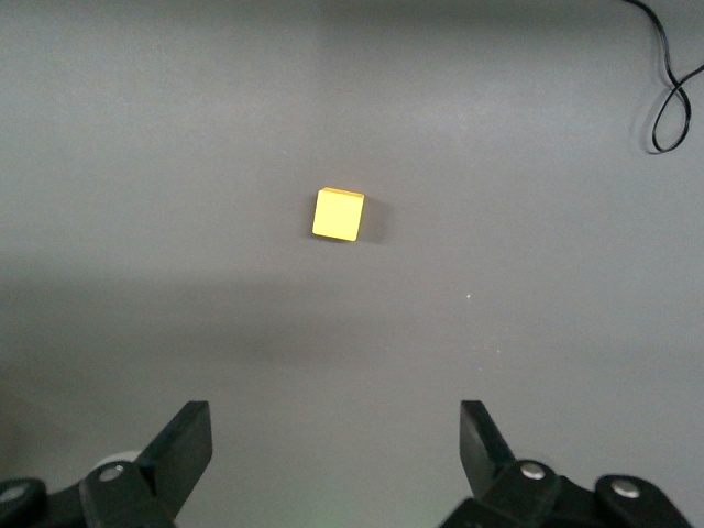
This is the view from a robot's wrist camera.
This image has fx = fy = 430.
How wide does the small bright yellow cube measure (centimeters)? 4.9
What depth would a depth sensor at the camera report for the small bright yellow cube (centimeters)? 47.4
